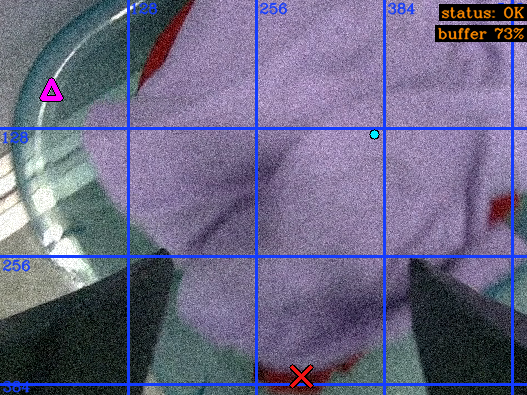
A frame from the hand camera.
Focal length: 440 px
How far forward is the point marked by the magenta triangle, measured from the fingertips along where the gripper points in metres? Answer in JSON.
{"value_m": 0.084}
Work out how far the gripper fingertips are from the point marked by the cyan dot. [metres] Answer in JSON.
{"value_m": 0.093}
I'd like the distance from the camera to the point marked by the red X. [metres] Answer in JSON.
{"value_m": 0.247}
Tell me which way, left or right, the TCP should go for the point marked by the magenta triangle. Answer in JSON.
{"value": "left"}
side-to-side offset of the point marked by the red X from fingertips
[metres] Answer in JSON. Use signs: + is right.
{"right_m": 0.004}
